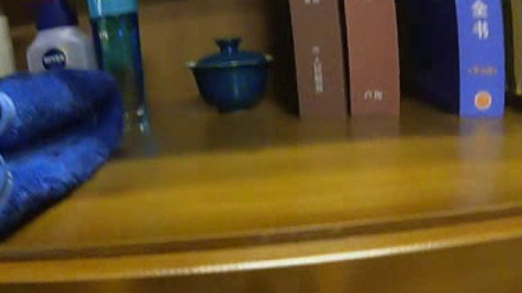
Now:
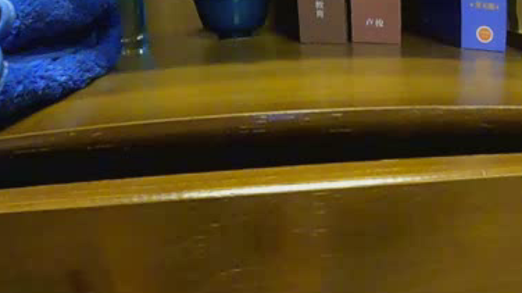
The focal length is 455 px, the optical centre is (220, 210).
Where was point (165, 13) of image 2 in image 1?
[165, 78]
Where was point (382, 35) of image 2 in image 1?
[381, 108]
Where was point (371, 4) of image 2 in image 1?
[369, 75]
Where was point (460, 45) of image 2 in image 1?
[458, 113]
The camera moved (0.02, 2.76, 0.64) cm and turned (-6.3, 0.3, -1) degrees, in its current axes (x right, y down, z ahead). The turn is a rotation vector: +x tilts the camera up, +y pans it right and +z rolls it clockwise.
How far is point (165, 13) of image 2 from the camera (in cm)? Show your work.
Match in image 1: (165, 78)
Lens distortion: too large to triangulate
Depth ~ 44.0 cm
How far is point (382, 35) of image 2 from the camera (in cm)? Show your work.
Match in image 1: (381, 108)
Lens distortion: too large to triangulate
Depth ~ 30.0 cm
